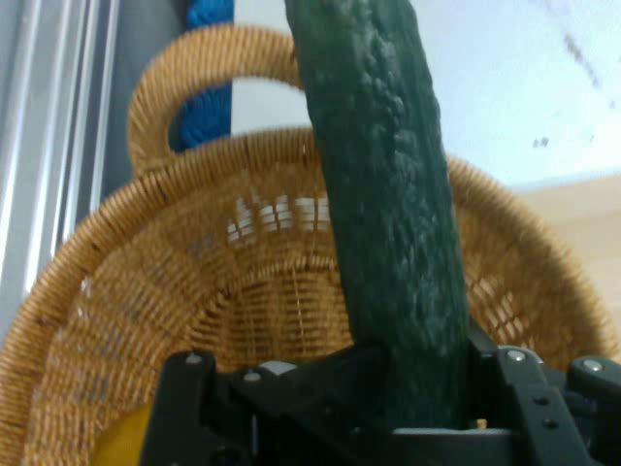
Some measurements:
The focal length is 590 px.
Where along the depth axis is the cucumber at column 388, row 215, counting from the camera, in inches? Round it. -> 6
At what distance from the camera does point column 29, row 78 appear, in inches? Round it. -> 19
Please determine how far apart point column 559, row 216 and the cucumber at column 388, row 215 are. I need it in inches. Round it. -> 8
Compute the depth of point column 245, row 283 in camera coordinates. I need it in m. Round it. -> 0.33
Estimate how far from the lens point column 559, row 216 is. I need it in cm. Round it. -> 33
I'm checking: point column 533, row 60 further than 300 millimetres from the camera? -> yes
